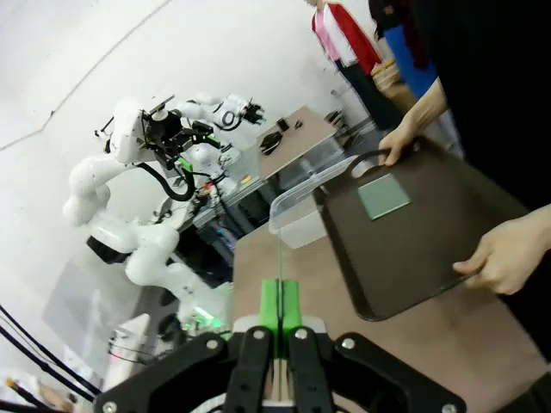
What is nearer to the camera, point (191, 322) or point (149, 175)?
point (191, 322)

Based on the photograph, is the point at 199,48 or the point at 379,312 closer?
the point at 379,312

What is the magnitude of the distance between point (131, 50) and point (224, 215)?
2285 mm

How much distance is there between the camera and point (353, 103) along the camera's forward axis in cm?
330.7

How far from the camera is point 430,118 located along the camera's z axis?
2.060 feet

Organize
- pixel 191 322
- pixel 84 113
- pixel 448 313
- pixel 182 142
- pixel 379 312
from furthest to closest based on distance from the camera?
1. pixel 84 113
2. pixel 191 322
3. pixel 182 142
4. pixel 448 313
5. pixel 379 312

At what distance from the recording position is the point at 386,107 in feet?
8.42

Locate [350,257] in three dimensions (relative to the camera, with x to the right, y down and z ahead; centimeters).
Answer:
(12.3, 6.8, 49.3)

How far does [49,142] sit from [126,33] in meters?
1.73

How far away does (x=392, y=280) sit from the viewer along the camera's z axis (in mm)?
411

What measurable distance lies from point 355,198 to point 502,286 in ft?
1.20

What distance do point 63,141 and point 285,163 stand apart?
10.304 ft

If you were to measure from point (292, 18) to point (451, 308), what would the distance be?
3.29 meters

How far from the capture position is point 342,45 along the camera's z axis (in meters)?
2.27

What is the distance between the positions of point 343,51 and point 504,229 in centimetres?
246.8

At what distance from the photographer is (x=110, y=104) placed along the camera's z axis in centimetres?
310.9

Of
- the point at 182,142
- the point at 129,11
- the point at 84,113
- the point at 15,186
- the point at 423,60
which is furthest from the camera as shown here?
the point at 84,113

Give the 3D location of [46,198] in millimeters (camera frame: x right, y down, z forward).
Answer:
(-2525, -198, 2726)

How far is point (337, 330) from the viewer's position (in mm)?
612

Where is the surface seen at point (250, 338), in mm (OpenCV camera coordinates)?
(-9, 44, 105)

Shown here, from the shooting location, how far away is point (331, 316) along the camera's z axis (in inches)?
25.77

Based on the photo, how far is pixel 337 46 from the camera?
2305 mm
